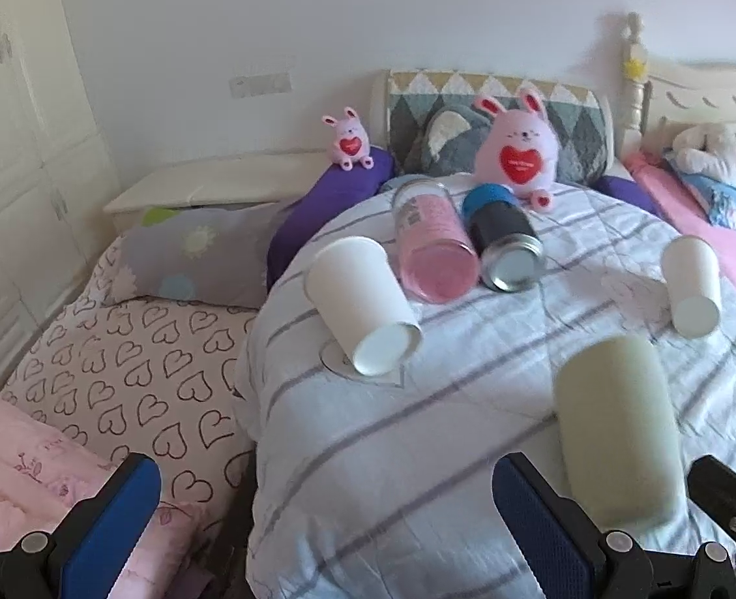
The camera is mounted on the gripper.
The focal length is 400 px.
Between the pale green cup at pixel <620, 427> and the striped white cloth at pixel <437, 466>, the greater distance from the camera belongs to the striped white cloth.
The Euclidean distance from the striped white cloth at pixel <437, 466> to the pink bottle at pixel <437, 241> measures 17.4cm.
From the viewpoint of this photo, the white paper cup at pixel <366, 303> is 27.3cm away.
From the look of it, the pink bottle at pixel <437, 241> is 32.0cm from the camera.
